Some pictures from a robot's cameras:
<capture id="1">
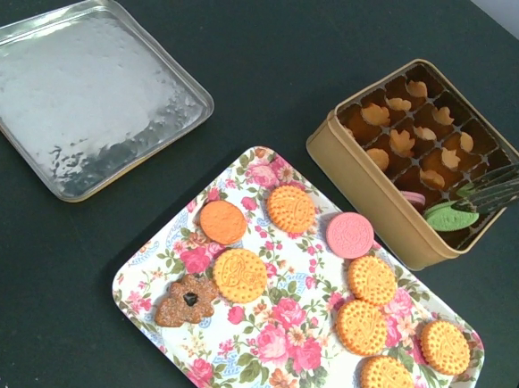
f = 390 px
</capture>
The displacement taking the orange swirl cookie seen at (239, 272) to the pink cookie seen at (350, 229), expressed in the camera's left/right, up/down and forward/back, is 11.0 cm to the right, 3.5 cm up and 4.1 cm forward.
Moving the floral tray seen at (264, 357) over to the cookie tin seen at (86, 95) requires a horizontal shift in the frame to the left.
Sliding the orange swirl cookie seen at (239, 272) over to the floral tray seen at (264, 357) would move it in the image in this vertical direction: down.
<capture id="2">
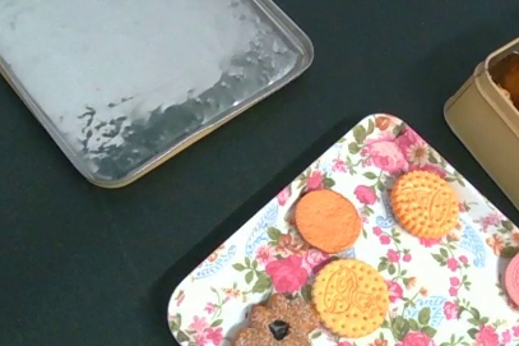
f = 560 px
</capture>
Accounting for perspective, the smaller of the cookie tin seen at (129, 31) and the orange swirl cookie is the orange swirl cookie.
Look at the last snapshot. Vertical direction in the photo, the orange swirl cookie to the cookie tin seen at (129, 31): up.
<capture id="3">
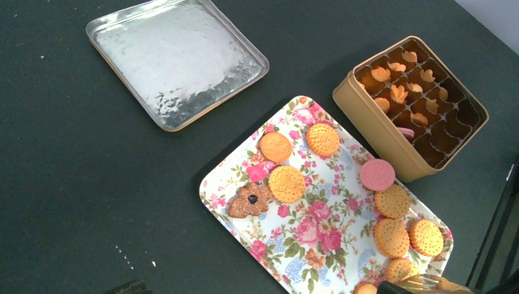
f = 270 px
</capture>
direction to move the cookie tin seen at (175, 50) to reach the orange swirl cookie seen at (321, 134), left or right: right
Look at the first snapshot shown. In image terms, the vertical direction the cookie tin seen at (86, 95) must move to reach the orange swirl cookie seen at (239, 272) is down.
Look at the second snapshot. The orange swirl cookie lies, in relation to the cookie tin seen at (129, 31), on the right side of it in the image.
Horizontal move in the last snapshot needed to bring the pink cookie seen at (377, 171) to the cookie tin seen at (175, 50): left.
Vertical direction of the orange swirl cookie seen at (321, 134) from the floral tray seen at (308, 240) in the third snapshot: up
